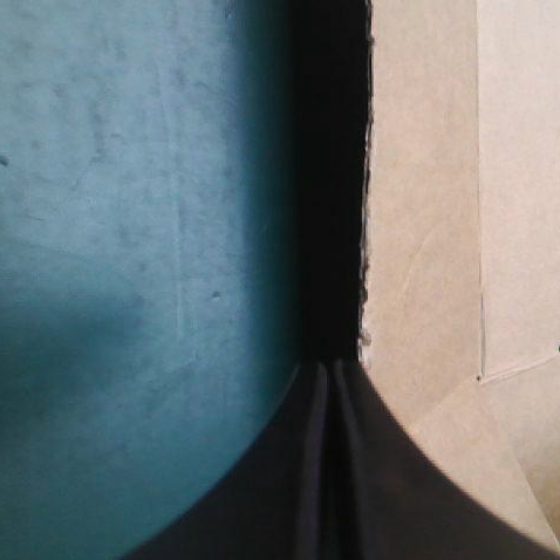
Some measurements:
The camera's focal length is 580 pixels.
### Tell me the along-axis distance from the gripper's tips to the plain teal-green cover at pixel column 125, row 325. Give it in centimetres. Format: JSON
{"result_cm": 4.9}

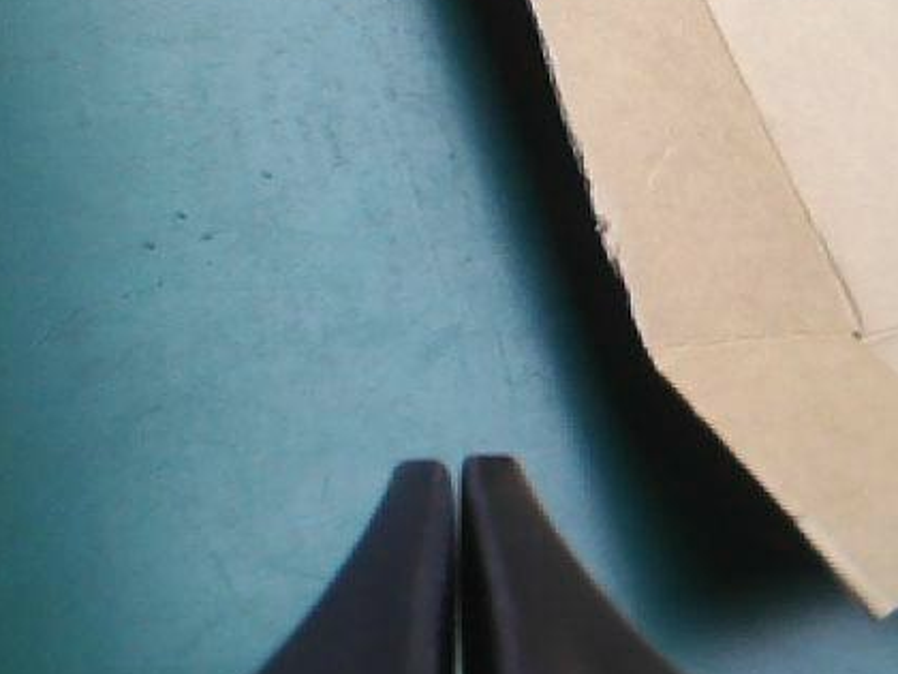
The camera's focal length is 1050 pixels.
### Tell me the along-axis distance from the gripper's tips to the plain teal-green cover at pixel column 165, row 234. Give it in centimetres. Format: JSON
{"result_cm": 20.2}

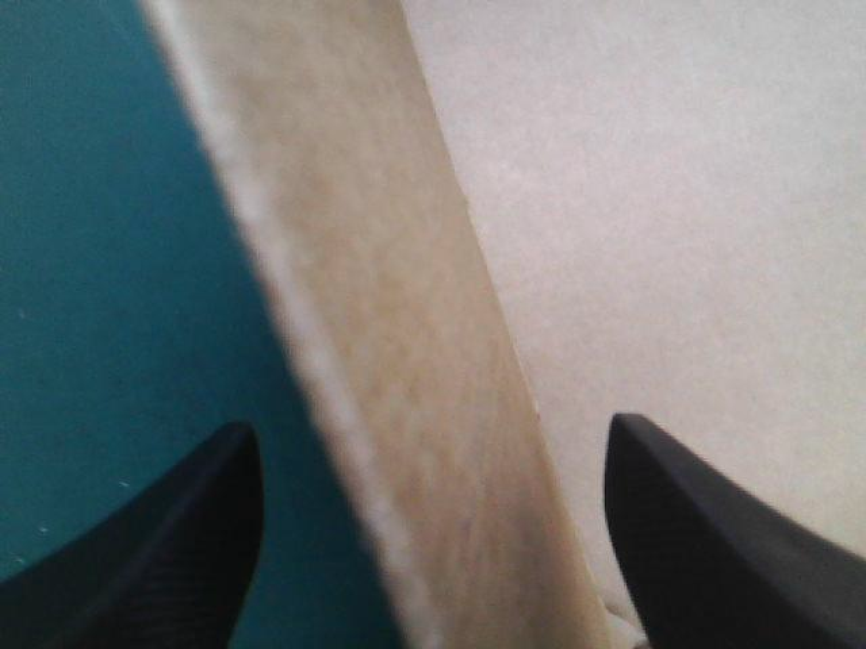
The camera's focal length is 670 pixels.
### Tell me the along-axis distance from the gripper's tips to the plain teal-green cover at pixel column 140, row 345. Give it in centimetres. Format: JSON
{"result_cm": 6.2}

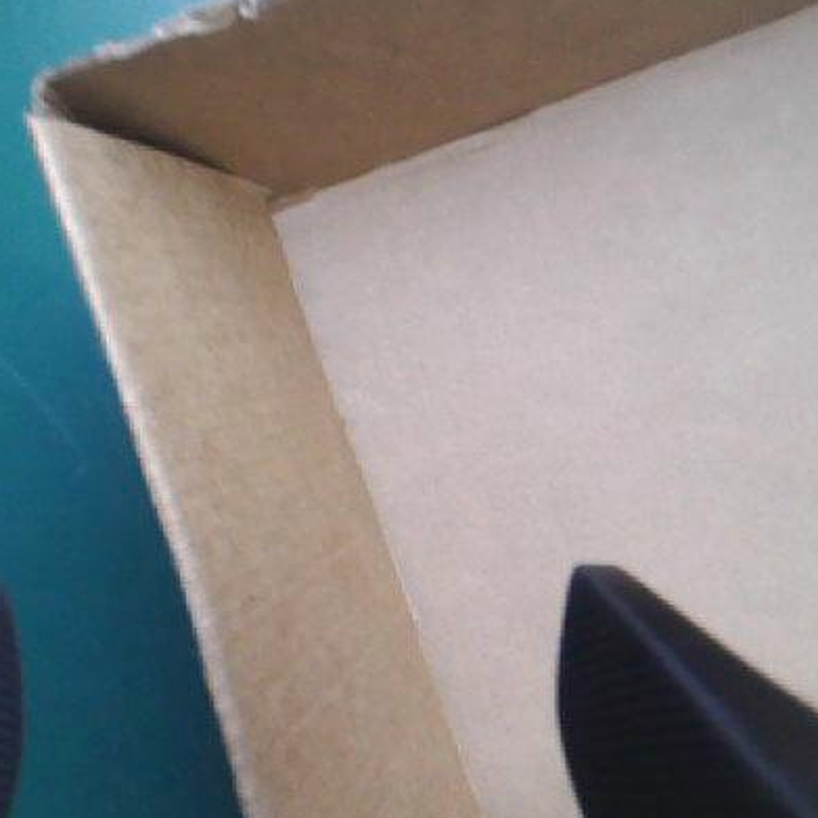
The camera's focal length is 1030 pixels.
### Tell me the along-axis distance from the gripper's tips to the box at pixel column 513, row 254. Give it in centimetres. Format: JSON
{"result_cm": 16.0}

